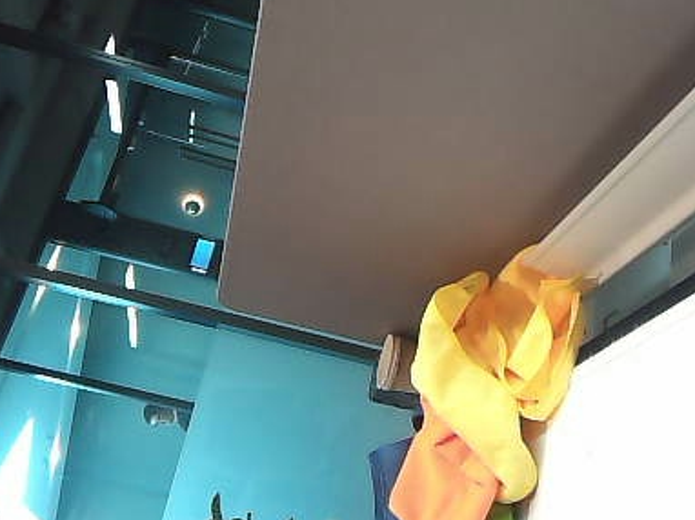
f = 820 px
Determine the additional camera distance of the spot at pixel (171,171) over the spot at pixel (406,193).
About 4.38 m.
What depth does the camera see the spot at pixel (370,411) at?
Roughly 2.98 m.
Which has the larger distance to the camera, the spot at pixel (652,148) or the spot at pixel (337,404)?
I'd go with the spot at pixel (337,404).
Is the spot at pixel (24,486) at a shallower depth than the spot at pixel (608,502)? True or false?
false
